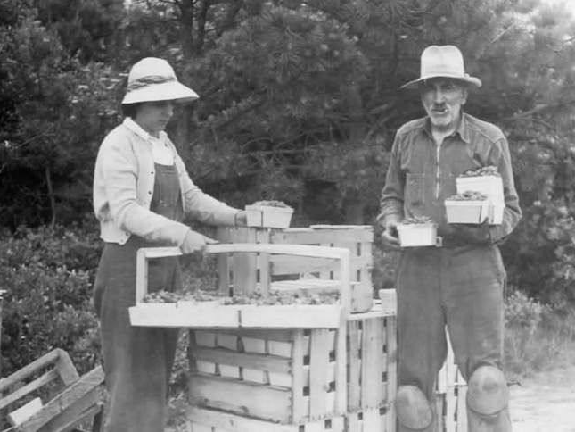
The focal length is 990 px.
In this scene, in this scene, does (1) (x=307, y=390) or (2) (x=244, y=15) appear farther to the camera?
(2) (x=244, y=15)

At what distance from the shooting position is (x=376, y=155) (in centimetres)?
820

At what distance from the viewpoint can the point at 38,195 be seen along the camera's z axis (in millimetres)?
9907

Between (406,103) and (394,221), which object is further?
(406,103)

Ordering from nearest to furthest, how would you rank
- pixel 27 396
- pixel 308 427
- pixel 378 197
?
pixel 308 427, pixel 27 396, pixel 378 197

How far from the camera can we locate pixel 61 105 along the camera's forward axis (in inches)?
360

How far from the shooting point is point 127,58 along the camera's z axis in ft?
30.4

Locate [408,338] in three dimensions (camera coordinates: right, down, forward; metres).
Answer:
(0.54, 0.55, 4.41)

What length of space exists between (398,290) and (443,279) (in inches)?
8.9

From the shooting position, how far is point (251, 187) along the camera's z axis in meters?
8.58

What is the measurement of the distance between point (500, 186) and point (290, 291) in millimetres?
1079

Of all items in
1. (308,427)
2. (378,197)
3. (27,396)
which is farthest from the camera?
(378,197)

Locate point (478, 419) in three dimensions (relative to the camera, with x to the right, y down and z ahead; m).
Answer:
(0.82, 0.87, 4.27)

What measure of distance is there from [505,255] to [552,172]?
4.32 feet

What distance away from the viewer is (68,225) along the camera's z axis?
972 centimetres

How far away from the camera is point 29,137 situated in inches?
365

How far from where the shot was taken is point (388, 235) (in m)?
4.36

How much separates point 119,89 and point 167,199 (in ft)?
14.9

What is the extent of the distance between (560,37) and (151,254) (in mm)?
5507

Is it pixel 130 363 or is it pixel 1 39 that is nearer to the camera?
pixel 130 363

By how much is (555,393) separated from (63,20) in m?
5.74

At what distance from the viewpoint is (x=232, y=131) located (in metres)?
8.76

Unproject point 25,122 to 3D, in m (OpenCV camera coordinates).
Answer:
(-2.44, -0.87, 9.18)
